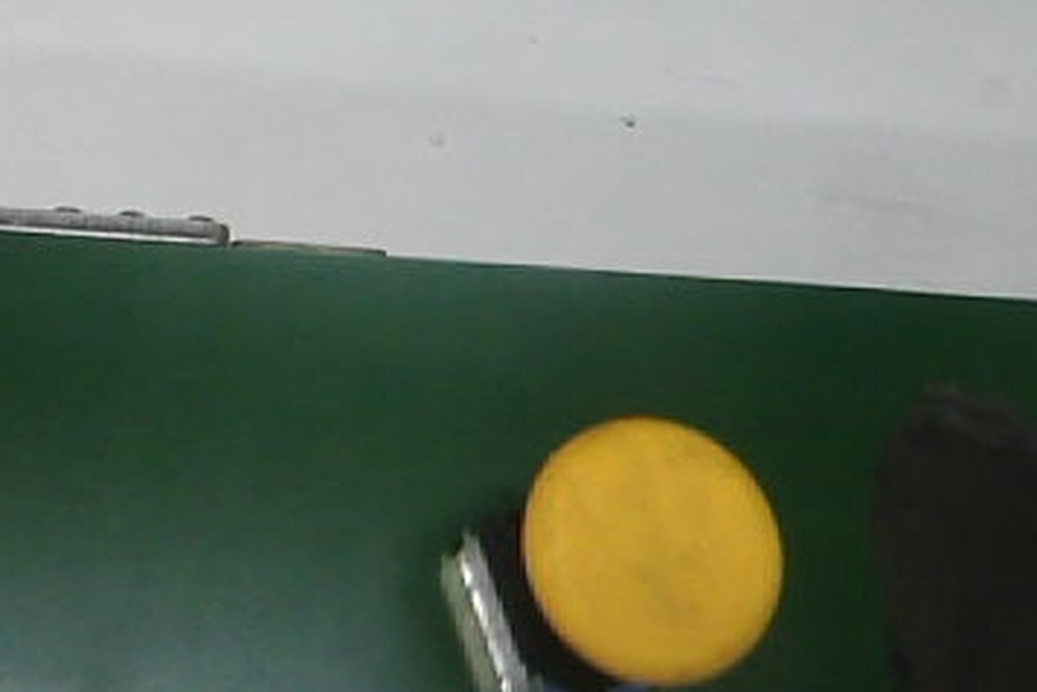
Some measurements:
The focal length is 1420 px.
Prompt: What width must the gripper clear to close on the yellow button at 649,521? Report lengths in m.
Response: 0.041 m.

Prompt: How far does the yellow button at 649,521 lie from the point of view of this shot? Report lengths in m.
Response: 0.230 m.

